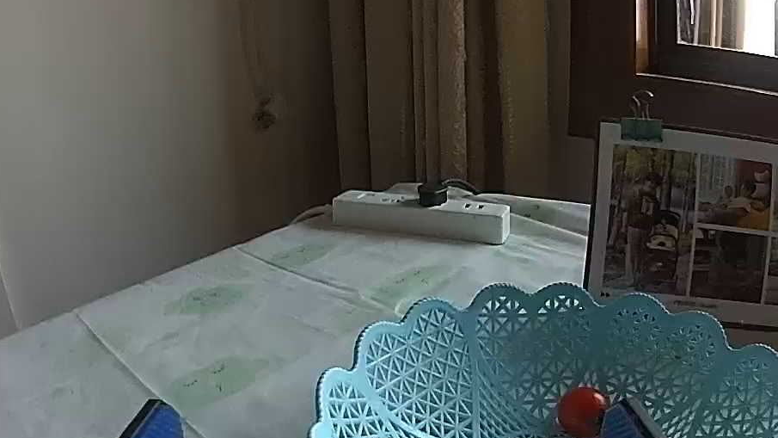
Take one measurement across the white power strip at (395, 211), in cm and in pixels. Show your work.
Real size ~ 19.0 cm
Edges: (332, 204), (509, 224)
Size in pixels = sqrt((509 - 332)**2 + (224 - 204)**2) = 178 px
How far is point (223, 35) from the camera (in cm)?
74.2
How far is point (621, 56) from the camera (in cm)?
74.0
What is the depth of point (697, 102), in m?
0.685
